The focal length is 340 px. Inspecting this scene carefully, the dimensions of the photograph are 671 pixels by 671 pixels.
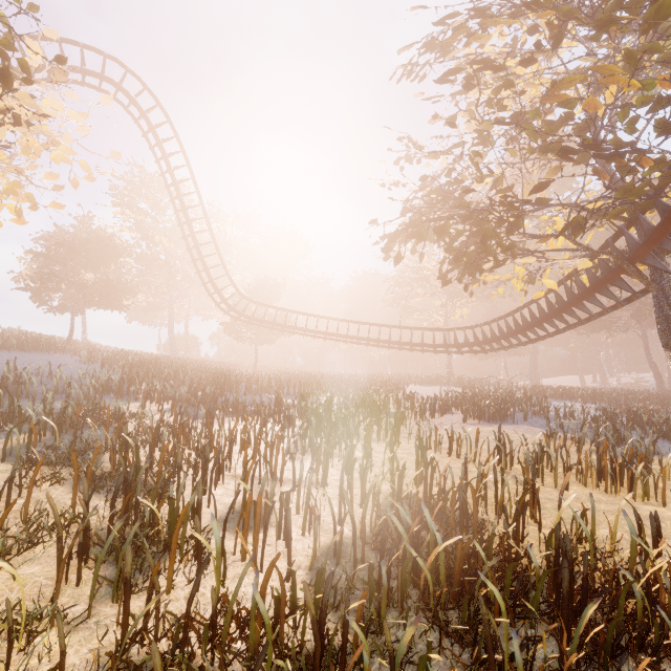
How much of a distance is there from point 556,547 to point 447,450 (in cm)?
730

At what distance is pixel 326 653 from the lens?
352cm

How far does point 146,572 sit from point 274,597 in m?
2.08

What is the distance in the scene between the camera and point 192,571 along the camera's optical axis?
4.58 meters

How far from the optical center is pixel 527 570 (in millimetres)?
4914

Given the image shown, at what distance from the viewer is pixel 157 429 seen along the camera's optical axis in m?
9.23

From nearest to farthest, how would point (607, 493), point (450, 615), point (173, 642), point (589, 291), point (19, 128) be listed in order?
point (173, 642)
point (450, 615)
point (19, 128)
point (607, 493)
point (589, 291)

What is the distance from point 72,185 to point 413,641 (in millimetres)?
13811

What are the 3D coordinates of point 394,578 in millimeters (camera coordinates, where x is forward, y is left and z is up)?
(4707, -831, -3405)

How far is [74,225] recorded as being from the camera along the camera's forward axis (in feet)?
154

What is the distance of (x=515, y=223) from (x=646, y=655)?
974 centimetres

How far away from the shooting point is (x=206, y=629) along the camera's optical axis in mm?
3146

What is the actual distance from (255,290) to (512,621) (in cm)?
3763

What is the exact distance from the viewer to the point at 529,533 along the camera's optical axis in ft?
20.5

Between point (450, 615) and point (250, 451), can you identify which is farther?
point (250, 451)

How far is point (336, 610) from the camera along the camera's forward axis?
13.2 feet

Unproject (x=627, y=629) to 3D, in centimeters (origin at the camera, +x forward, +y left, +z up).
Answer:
(416, -362, -365)

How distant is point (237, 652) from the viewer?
10.9 feet

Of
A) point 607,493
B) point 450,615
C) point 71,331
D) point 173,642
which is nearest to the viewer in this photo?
point 173,642

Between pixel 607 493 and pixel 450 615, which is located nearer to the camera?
pixel 450 615

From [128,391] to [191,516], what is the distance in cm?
1268

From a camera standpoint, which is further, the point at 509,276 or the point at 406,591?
the point at 509,276

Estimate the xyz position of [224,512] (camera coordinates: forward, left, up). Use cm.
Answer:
(637, 210, -335)
